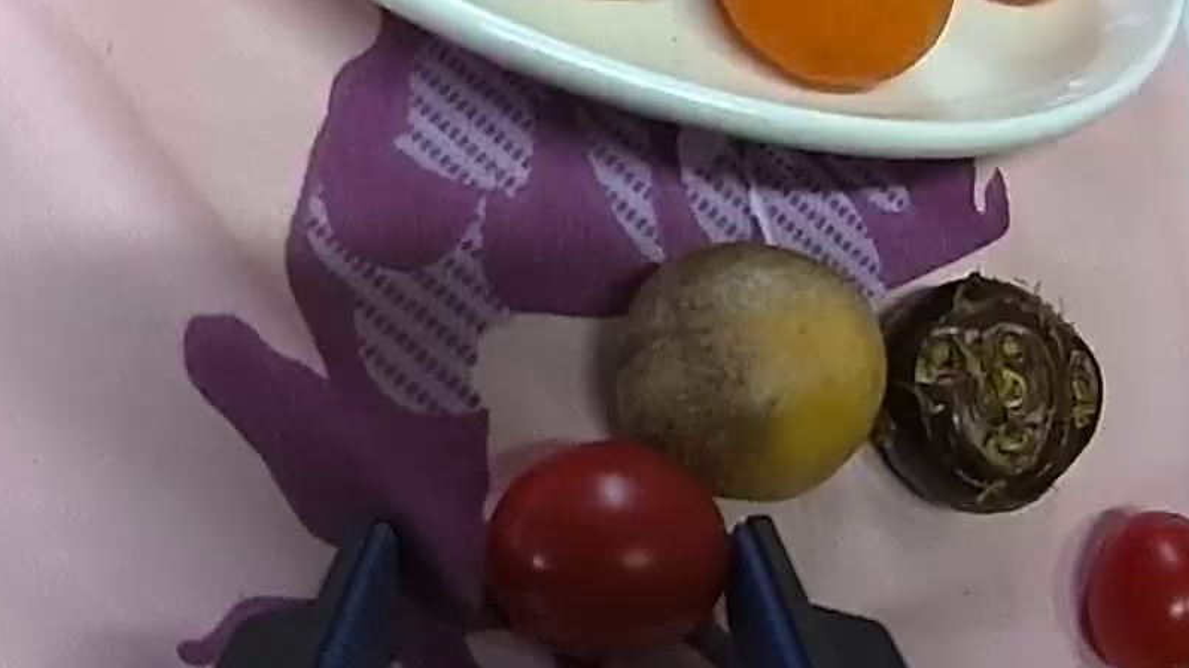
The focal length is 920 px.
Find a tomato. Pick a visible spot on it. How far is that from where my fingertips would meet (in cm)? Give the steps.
Where the fingertips would meet: at (555, 545), depth ~ 13.1 cm
Tomato: at (607, 546), depth ~ 11.1 cm
Forward = object depth - fingertip depth = 11.1 - 13.1 = -2.0 cm
Right of the fingertips ~ 0.6 cm
Down from the fingertips ~ -0.5 cm
Total distance = sqrt(forward**2 + right**2 + down**2) = sqrt((-2.0)**2 + 0.6**2 + (-0.5)**2) = 2.1 cm
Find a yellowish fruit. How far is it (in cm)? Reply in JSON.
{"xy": [748, 372], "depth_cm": 12.3}
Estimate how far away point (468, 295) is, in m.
0.146
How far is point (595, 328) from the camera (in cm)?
14.9
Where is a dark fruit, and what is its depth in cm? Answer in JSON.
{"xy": [991, 394], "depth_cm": 13.7}
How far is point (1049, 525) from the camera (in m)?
0.152
